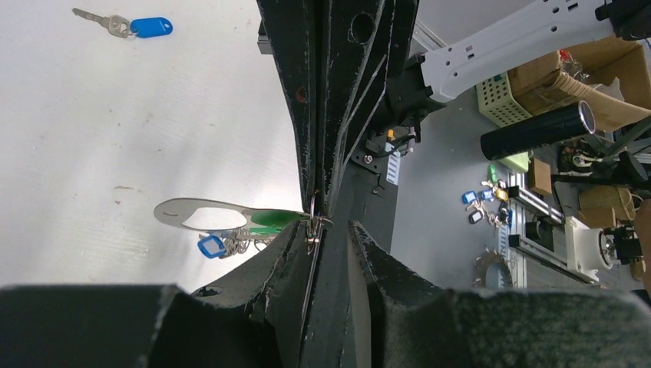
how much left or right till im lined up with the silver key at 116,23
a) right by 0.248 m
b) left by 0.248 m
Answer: b
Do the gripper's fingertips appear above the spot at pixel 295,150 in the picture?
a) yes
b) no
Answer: b
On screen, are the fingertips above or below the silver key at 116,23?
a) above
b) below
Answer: b
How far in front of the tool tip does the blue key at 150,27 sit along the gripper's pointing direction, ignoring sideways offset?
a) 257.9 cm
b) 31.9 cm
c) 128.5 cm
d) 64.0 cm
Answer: b
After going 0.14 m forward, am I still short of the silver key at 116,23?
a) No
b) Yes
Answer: b
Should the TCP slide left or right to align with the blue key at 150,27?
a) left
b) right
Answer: a
